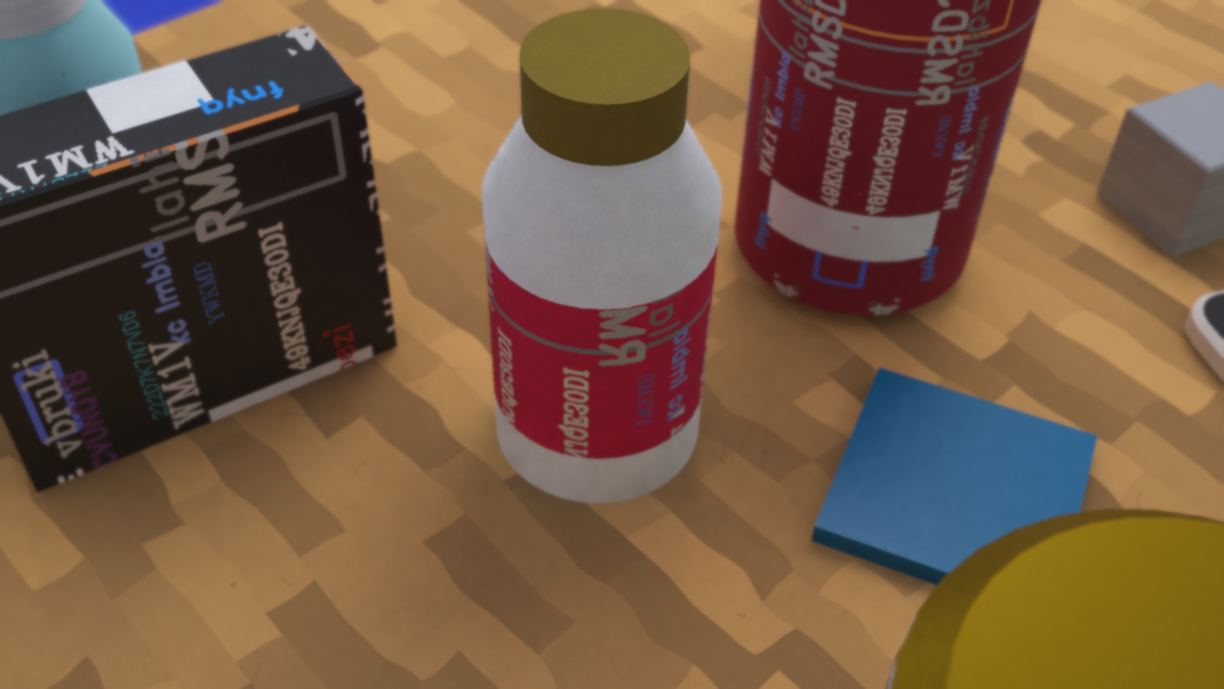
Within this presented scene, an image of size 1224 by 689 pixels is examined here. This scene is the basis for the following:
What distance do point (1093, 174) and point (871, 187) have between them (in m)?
0.110

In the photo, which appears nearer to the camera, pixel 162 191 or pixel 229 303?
pixel 162 191

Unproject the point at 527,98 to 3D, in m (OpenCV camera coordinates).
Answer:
(-0.015, -0.043, 0.231)

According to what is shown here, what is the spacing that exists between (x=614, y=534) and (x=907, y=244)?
9.6cm

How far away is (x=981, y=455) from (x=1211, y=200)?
103mm

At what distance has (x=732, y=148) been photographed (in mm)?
376

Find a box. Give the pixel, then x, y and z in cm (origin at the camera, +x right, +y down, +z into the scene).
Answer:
[184, 250], at (-8.6, -1.9, 26.6)

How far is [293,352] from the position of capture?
300 mm

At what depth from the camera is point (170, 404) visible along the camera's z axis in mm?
289

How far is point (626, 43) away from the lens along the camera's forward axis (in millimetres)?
235

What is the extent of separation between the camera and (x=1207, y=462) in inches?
11.75

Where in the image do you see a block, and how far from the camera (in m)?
(1171, 169), 0.337 m

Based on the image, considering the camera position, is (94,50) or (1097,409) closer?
(94,50)

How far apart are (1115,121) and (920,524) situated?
17.2 centimetres

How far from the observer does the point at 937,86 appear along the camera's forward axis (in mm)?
274

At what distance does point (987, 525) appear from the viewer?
0.278m

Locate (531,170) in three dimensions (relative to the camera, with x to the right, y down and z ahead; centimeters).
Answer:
(-1.4, -3.1, 23.8)

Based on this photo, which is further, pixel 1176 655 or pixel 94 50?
pixel 94 50

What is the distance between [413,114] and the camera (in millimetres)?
384
